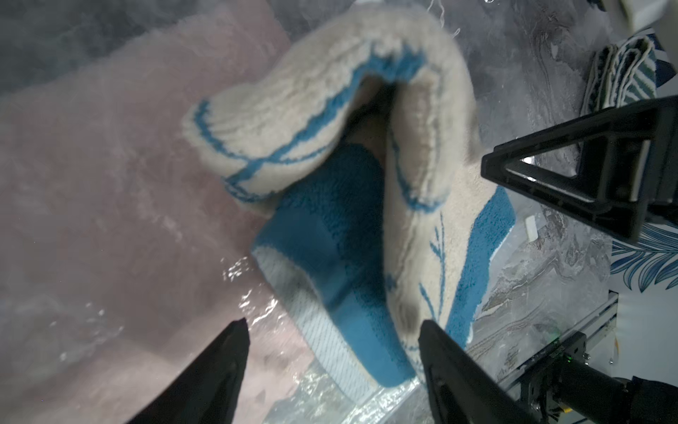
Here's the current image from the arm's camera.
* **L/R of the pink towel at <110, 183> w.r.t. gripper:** Left
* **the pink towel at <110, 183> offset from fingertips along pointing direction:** 4.4 cm
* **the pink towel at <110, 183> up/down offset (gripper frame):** Up: 4.4 cm
